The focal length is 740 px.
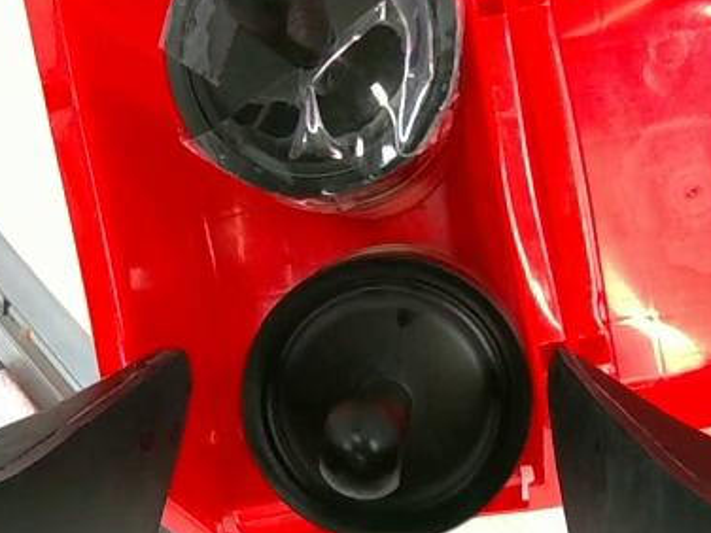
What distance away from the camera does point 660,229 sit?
0.248 metres

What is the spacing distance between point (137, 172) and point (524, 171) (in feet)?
0.351

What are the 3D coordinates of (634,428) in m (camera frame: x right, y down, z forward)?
(0.039, 0.023, 0.101)

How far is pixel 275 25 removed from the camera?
4.68 inches

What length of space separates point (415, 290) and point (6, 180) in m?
0.192

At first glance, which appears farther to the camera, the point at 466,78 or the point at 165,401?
the point at 466,78

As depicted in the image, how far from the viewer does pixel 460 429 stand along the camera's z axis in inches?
5.86

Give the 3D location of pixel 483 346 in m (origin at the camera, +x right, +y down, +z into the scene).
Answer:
(0.026, 0.016, 0.150)

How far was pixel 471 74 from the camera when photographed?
183 mm

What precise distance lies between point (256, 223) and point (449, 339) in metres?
0.130

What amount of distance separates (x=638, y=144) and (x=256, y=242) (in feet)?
0.446

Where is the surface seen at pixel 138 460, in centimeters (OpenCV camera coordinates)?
(-3.6, 3.2, 12.4)

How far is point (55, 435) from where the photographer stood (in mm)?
99

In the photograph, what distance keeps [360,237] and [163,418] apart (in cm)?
13.3

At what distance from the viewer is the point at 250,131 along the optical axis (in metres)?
0.151

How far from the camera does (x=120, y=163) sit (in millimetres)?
203

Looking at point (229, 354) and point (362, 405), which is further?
point (229, 354)

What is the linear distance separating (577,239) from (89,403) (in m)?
0.118

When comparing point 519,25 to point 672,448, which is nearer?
point 672,448

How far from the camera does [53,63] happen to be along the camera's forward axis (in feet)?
0.631

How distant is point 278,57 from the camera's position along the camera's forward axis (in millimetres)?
147

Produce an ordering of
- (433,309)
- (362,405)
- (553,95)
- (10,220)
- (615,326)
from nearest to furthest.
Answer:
(362,405) → (433,309) → (553,95) → (615,326) → (10,220)

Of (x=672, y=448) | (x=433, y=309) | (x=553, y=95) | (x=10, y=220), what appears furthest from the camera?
(x=10, y=220)
